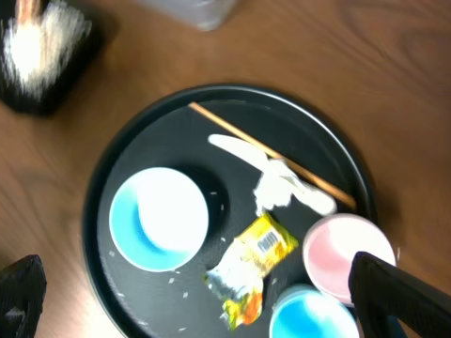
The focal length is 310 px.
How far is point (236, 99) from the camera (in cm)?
40.2
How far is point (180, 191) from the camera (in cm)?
39.9
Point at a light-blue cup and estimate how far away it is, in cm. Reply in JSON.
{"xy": [311, 315], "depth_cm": 28.2}
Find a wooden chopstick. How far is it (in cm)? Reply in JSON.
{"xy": [303, 172], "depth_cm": 36.8}
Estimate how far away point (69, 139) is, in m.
0.44
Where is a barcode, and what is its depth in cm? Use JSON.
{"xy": [267, 242], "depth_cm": 35.2}
